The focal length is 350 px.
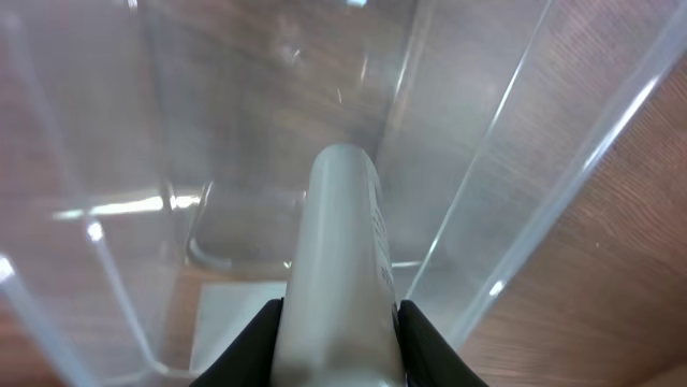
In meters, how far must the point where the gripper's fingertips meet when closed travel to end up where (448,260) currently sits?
0.19

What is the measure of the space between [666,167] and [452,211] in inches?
6.03

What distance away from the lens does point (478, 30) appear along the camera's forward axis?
156 millimetres

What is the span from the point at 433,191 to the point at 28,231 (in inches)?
9.00

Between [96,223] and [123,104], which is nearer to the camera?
[123,104]

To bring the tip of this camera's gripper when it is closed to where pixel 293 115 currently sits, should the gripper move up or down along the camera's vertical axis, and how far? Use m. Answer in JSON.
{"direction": "up", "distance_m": 0.072}

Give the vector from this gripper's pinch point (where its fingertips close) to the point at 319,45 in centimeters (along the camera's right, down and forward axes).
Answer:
(-1.0, -9.7, 5.4)

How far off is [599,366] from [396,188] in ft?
1.67

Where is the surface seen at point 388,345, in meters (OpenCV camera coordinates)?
(0.009, 0.030, 0.069)

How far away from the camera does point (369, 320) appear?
0.230 ft

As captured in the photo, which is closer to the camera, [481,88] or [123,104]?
[123,104]

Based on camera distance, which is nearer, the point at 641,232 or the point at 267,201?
the point at 267,201

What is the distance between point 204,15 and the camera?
0.442 feet

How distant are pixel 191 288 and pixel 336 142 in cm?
14.7

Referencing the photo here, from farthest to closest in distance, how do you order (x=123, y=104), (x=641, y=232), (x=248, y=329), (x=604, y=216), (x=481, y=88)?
1. (x=641, y=232)
2. (x=604, y=216)
3. (x=481, y=88)
4. (x=123, y=104)
5. (x=248, y=329)

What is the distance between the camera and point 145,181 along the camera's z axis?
178 mm

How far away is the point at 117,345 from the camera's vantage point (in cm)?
26.6

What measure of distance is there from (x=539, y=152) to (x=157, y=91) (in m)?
0.21

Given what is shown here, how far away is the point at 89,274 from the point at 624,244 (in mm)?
404

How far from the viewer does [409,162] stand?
0.20 m

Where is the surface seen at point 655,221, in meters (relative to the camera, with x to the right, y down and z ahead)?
(0.252, 0.022, 0.279)

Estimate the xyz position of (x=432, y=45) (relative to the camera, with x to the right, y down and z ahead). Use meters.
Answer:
(0.040, -0.067, 0.157)

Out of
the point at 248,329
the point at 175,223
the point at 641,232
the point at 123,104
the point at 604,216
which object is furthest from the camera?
the point at 641,232

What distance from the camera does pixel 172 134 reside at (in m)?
0.16

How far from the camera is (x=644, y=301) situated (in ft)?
1.23

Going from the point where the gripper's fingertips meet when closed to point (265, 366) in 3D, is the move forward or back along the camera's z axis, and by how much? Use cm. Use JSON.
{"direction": "back", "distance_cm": 2.6}

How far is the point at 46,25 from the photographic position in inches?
5.05
